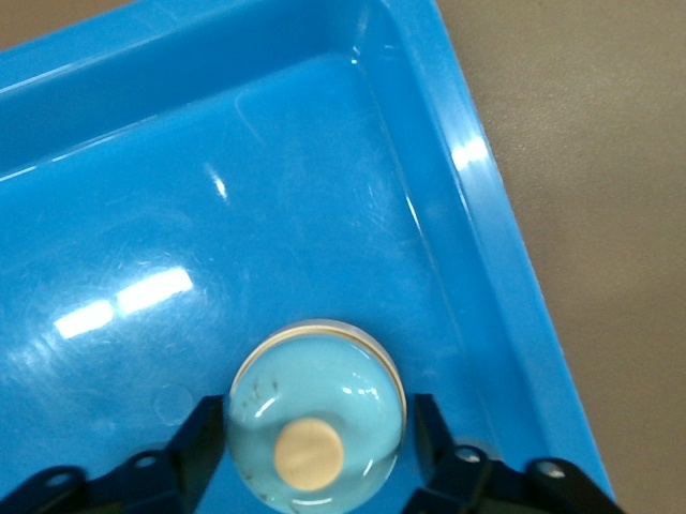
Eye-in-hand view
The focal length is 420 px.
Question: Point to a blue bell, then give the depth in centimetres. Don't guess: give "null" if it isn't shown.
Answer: column 315, row 413, 11 centimeters

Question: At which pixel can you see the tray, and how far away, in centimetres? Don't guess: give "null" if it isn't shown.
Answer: column 128, row 257, 16 centimeters

